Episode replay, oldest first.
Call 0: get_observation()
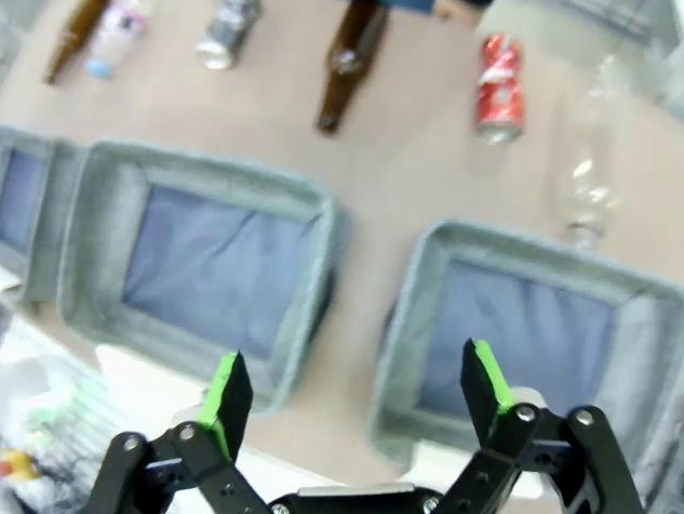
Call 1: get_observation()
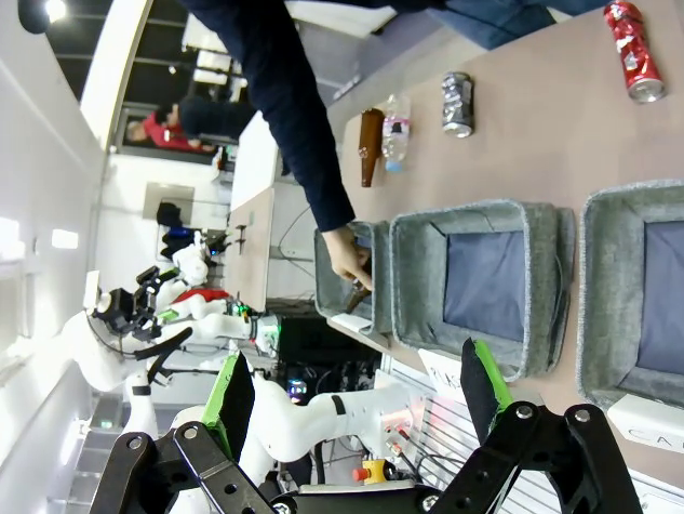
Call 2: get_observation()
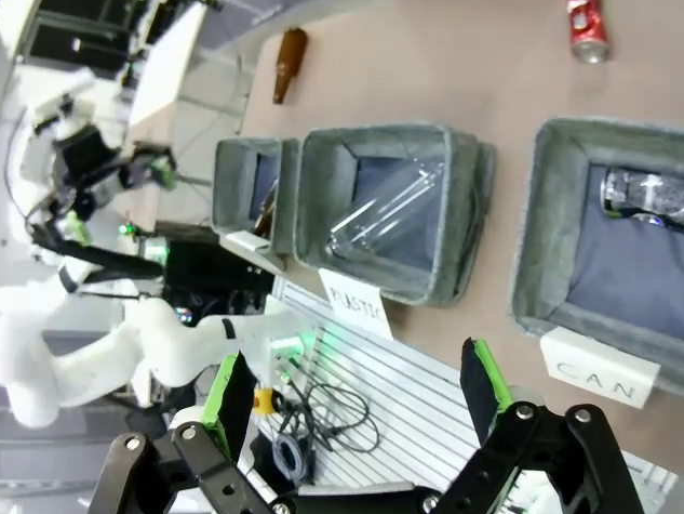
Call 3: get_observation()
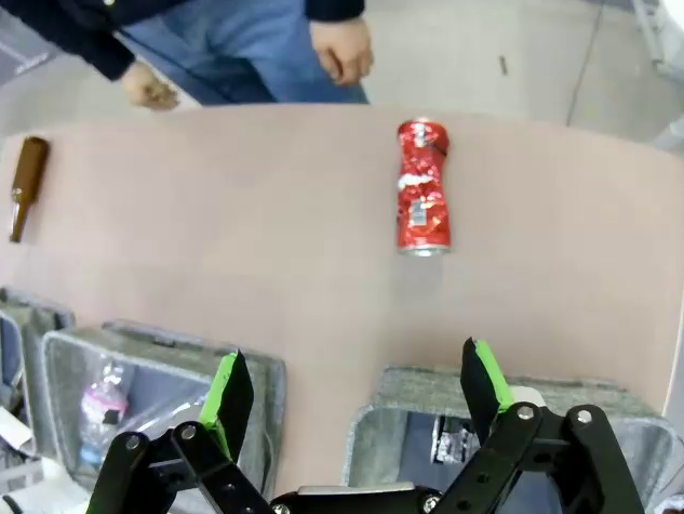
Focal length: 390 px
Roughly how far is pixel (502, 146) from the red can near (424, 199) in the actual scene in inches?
4.7 inches.
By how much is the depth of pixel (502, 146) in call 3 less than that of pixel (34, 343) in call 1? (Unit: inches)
86.3 inches.
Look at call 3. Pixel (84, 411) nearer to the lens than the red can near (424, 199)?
No.
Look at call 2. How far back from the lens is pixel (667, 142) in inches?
10.2 inches.
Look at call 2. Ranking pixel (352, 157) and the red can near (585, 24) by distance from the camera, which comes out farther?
Pixel (352, 157).
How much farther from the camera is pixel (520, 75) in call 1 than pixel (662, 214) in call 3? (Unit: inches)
8.3 inches.
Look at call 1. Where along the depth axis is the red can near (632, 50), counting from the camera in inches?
12.6 inches.
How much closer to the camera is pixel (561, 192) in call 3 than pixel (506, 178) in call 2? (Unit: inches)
4.5 inches.
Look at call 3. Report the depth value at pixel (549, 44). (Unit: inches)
46.7 inches.
